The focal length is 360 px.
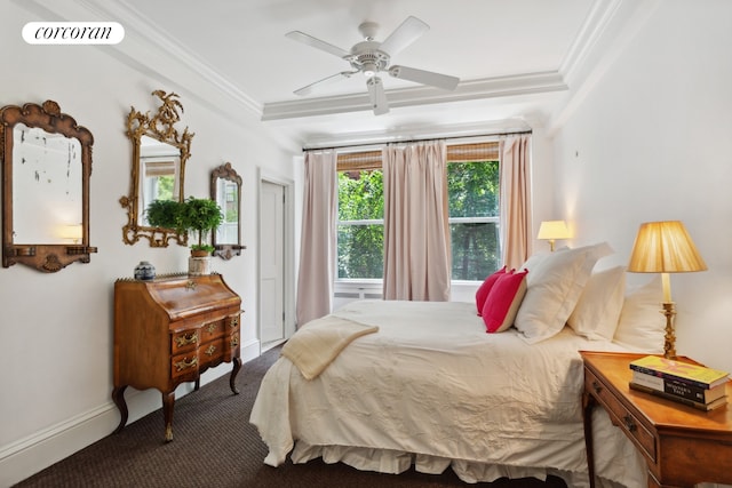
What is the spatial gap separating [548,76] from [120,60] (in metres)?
3.36

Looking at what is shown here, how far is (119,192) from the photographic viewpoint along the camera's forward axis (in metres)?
2.44

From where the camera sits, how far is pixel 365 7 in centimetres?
228

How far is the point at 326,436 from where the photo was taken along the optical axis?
1914 mm

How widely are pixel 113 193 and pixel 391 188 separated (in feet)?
9.80

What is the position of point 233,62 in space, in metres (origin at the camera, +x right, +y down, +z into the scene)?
(-1.07, -1.48, 2.92)

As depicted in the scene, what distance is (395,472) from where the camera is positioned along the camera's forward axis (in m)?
1.87

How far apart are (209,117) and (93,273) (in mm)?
1737

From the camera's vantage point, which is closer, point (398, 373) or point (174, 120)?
point (398, 373)

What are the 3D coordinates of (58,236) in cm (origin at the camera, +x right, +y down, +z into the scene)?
(-175, -5, 205)

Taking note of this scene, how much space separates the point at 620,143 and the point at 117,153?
11.0 feet

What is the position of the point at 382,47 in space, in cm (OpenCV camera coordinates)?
(10, -122, 222)

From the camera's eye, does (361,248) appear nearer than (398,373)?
No

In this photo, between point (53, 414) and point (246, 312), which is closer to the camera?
point (53, 414)

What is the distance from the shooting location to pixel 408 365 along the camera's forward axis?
1868mm

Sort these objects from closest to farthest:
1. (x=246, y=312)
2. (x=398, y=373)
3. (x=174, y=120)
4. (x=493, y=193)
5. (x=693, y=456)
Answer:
(x=693, y=456) → (x=398, y=373) → (x=174, y=120) → (x=246, y=312) → (x=493, y=193)

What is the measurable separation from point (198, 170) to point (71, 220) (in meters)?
1.19

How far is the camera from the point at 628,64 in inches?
88.0

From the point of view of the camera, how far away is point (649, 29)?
1.98m

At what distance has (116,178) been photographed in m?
2.42

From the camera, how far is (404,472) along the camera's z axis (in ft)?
6.27

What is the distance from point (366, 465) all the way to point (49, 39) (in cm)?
292

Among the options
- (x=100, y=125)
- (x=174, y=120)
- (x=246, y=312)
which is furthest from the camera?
(x=246, y=312)
